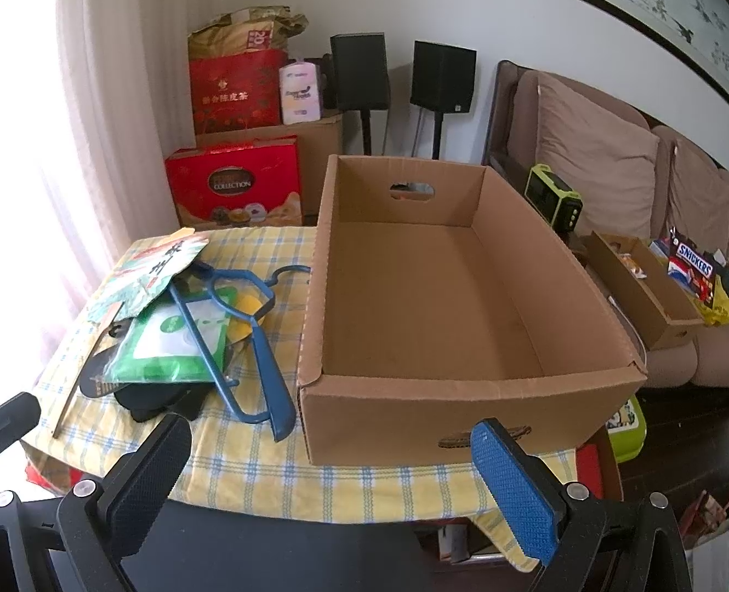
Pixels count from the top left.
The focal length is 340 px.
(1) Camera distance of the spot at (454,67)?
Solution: Roughly 80.1cm from the viewpoint.
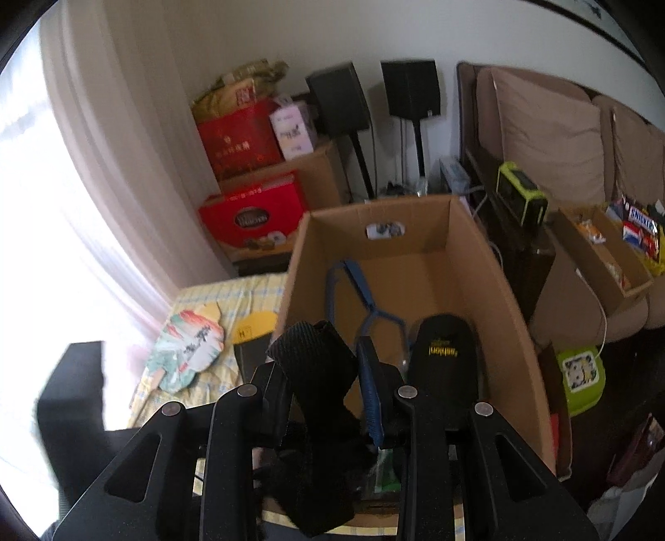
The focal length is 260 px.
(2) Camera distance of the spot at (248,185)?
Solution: Roughly 71.0cm from the viewpoint.
